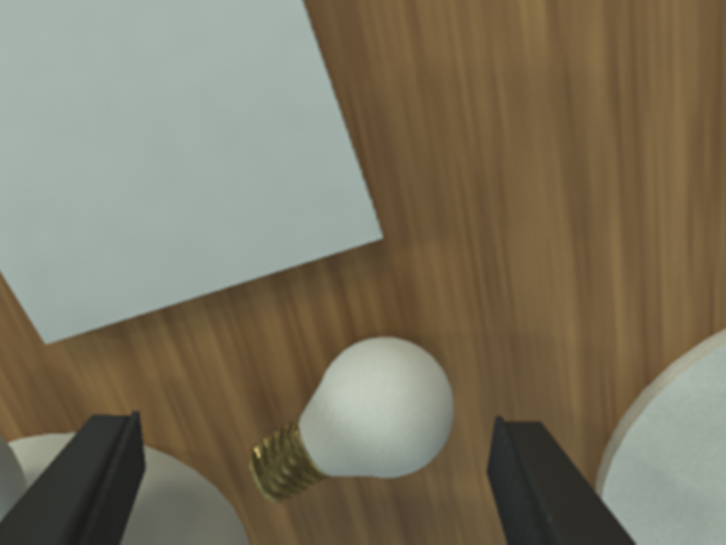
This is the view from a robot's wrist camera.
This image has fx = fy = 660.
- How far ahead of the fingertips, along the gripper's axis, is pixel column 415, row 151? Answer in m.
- 0.023 metres.
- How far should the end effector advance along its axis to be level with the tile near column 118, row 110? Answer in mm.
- 17 millimetres.
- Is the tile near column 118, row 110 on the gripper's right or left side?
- Left.
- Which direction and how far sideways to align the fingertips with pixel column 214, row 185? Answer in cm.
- 1.9 centimetres to the left.
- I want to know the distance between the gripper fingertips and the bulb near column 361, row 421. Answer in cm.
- 1.1 centimetres.
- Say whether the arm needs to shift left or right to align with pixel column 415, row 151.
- Right.
